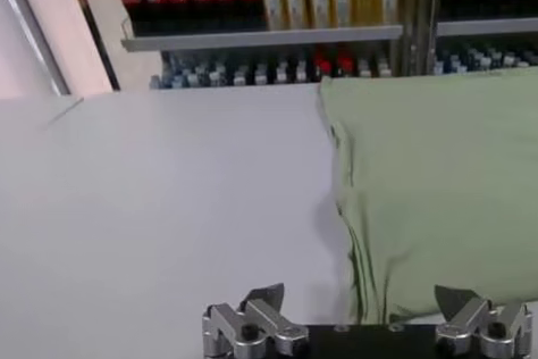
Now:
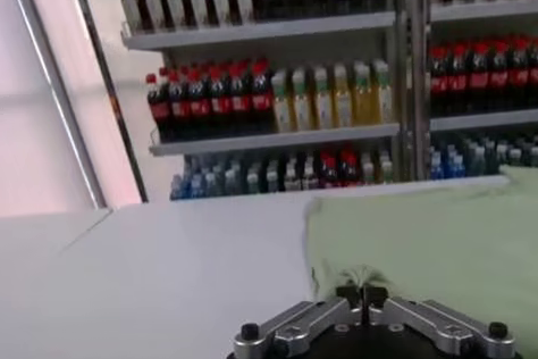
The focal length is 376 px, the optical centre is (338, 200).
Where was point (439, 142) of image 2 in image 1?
[442, 51]
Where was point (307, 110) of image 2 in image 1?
[301, 4]
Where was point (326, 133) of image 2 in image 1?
[322, 33]
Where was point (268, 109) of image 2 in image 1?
[257, 0]
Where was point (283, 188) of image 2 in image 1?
hidden
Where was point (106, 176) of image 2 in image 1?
[74, 77]
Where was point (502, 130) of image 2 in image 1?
[510, 40]
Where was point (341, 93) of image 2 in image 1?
out of view
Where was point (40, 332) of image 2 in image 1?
[12, 220]
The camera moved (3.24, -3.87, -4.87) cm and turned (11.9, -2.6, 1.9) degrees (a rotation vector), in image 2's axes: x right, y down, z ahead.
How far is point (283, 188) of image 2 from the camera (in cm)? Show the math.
In image 1: hidden, so can't triangulate
Depth ≈ 143.7 cm
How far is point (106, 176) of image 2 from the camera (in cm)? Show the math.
In image 1: (74, 77)
Lens distortion: small
With the camera's turn undone = (74, 77) rotated by (-11.9, 2.6, -1.9) degrees = (106, 169)
Shift in y = 169 - 176 = -7 px, too small to triangulate
Depth ≈ 202.5 cm
